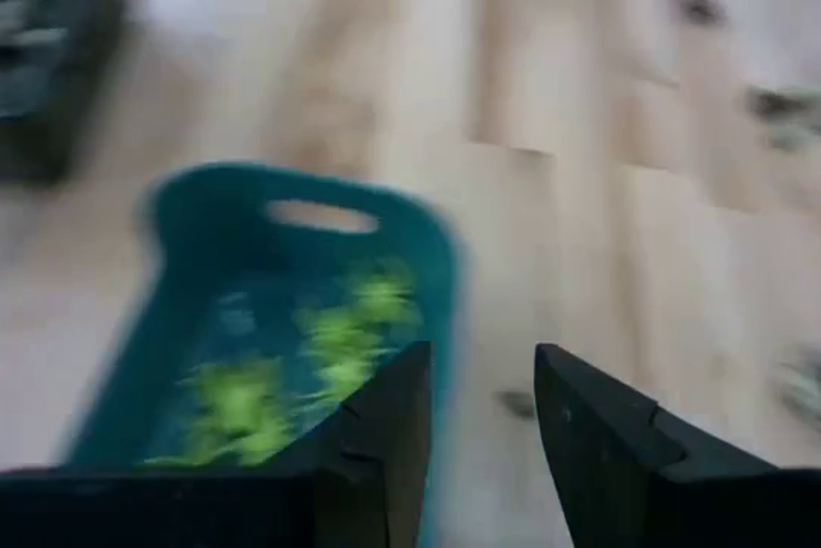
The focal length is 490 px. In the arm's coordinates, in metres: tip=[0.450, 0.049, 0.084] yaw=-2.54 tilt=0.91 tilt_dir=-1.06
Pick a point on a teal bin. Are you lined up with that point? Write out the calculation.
Teal bin: pixel (259, 271)
Going straight down, the gripper lands at: (442, 452)
Gap right in the picture ≈ -0.075 m
Gap up in the picture ≈ 0.064 m
Picture right, in the arm's axes = (cos(yaw), sin(yaw)) = (cos(-2.54), sin(-2.54)) = (-0.824, -0.566)
Picture up, in the arm's axes = (-sin(yaw), cos(yaw)) = (0.566, -0.824)
Move = gap right × picture right + gap up × picture up = -0.075 × (-0.824, -0.566) + 0.064 × (0.566, -0.824) = (0.098, -0.010) m
Target = tip + move = (0.450, 0.049) + (0.098, -0.010) = (0.548, 0.039) m
Distance to move = √(0.098² + (-0.010)²) = 0.099 m
Lined up (within 0.02 m)? 0.099 ≥ 0.02, so no
